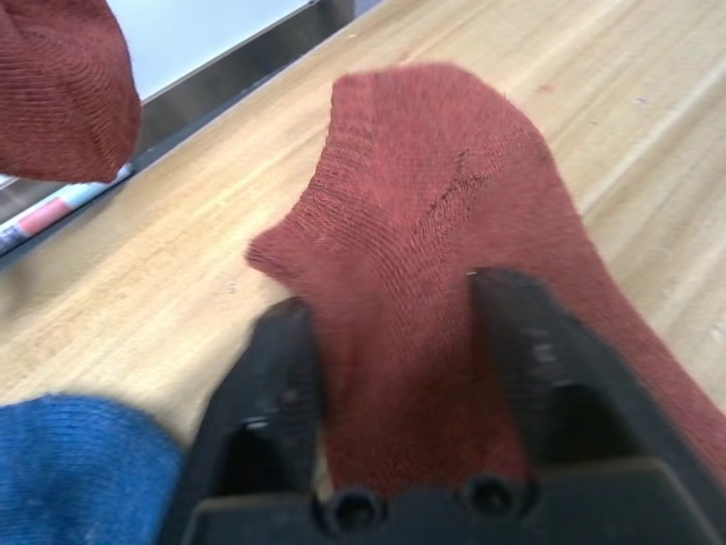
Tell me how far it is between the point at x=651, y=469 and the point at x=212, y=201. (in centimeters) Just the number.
12.6
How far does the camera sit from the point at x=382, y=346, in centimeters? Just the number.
10.3
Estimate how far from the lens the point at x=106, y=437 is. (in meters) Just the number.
0.107
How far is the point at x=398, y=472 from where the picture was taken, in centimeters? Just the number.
9.2
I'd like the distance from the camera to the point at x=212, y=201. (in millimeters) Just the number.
138
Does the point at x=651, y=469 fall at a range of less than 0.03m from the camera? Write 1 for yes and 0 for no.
0
